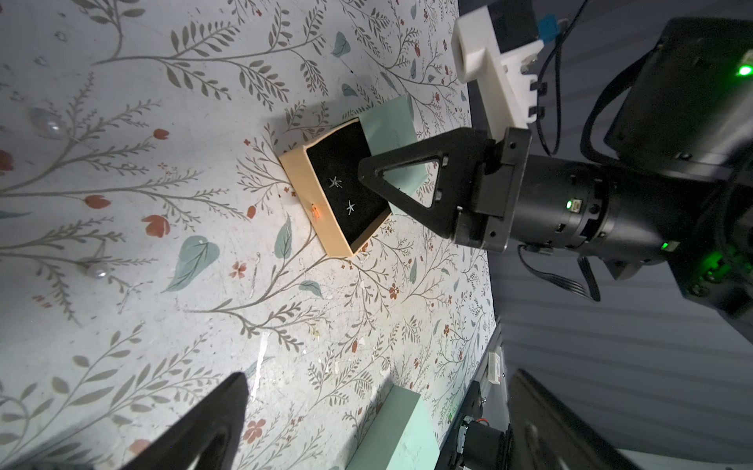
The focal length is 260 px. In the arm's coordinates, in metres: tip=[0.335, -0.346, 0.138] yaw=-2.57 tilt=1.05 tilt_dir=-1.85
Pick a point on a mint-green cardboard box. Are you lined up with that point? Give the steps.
Mint-green cardboard box: at (398, 444)
Going straight down, the gripper lands at: (227, 338)
Error right in the picture ≈ 0.148 m
Error up in the picture ≈ -0.112 m
Picture right, in the arm's axes = (cos(yaw), sin(yaw)) = (cos(-2.57), sin(-2.57)) = (-0.841, -0.541)
Picture up, in the arm's axes = (-sin(yaw), cos(yaw)) = (0.541, -0.841)
Move = error right * picture right + error up * picture up = 0.148 * (-0.841, -0.541) + (-0.112) * (0.541, -0.841) = (-0.185, 0.014) m
New position = tip + move = (0.335, -0.346) + (-0.185, 0.014) = (0.150, -0.332) m
Length of the move = sqrt((-0.185)^2 + 0.014^2) = 0.186 m
Lined up (within 0.02 m)? 0.186 >= 0.02, so no
